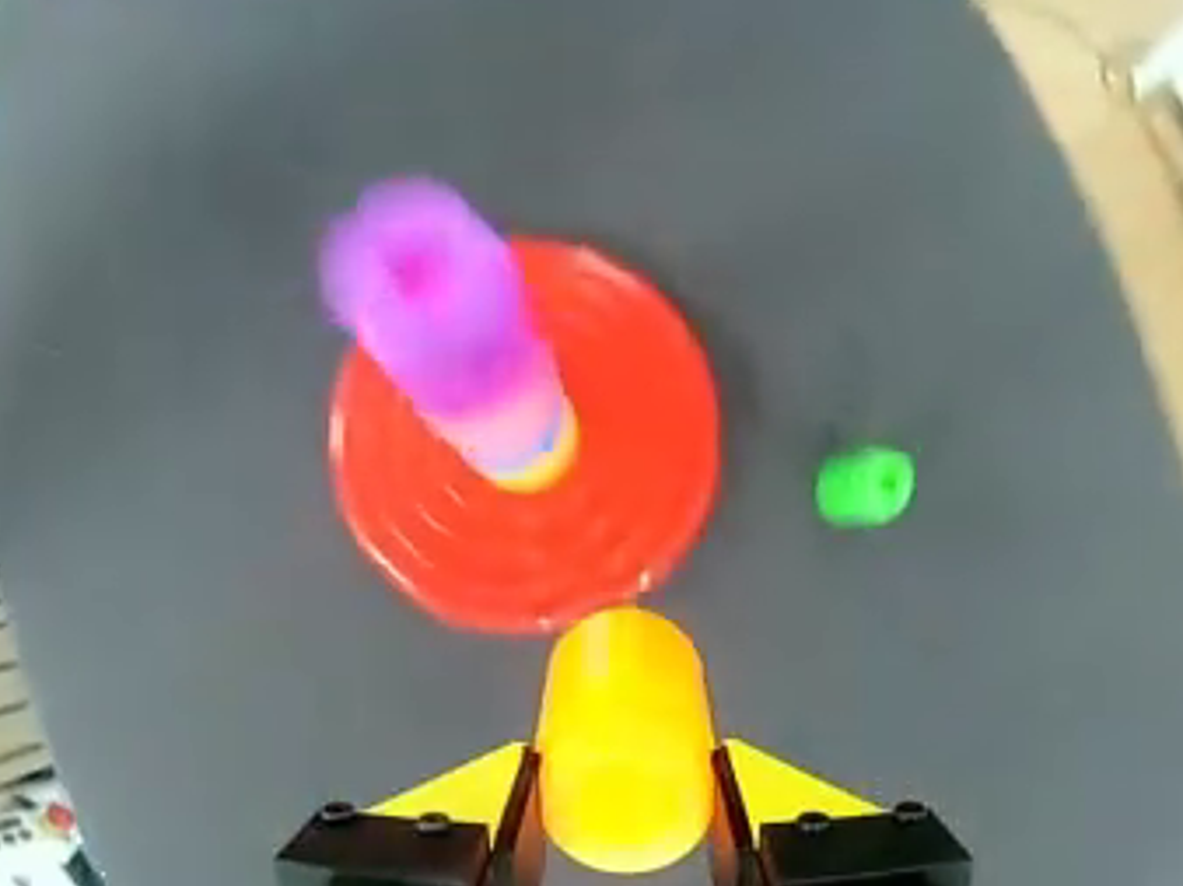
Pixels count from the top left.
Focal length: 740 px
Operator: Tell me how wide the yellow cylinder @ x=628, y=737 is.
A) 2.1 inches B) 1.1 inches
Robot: B)
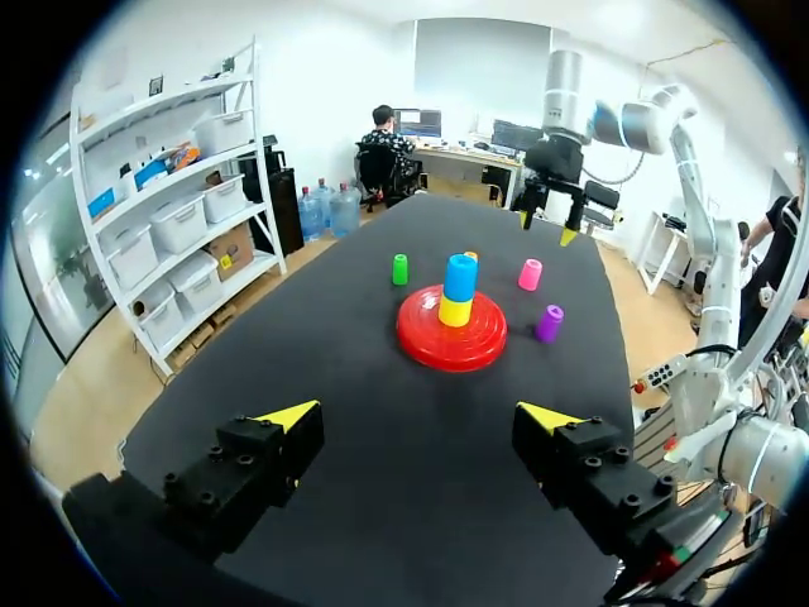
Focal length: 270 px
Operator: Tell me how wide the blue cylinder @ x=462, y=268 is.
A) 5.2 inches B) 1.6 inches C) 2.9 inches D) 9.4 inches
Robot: B)
